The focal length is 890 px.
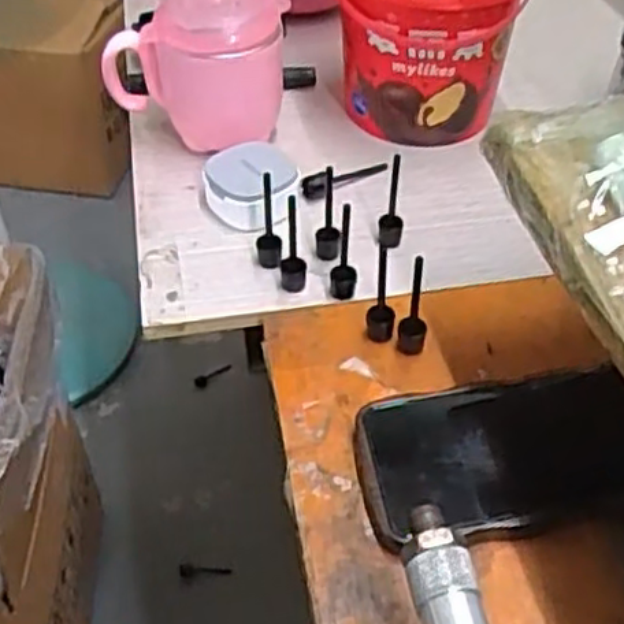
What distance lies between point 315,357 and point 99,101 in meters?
1.206

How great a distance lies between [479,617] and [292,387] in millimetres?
182

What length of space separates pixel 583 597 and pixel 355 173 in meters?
0.305

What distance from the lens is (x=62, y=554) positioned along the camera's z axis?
3.164 ft

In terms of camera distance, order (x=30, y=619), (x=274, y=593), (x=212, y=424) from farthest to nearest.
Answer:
(x=212, y=424), (x=274, y=593), (x=30, y=619)

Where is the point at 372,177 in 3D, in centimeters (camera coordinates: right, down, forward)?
(4.0, -8.9, 57.9)

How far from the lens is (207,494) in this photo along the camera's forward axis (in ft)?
4.038

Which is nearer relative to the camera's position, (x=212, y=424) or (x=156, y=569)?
(x=156, y=569)

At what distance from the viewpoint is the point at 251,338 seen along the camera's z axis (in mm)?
1381

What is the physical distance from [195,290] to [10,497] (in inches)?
12.36

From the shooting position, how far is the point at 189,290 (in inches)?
20.41

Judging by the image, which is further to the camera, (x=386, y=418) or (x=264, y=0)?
(x=264, y=0)

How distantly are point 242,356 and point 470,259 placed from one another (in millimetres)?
873

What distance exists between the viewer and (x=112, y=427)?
1.342 metres

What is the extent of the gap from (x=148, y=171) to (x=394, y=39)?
180 mm

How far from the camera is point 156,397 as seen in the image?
1359 millimetres

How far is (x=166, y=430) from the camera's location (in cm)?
132.1

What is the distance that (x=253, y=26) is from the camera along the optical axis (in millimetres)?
533

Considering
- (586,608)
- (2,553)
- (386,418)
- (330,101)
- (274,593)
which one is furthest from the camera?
(274,593)

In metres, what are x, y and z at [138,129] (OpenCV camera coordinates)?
(-0.118, -0.125, 0.611)

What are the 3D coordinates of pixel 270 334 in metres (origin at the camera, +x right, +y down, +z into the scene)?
(-0.022, 0.012, 0.484)

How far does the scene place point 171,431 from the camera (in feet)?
4.327

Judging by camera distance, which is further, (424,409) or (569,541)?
(424,409)
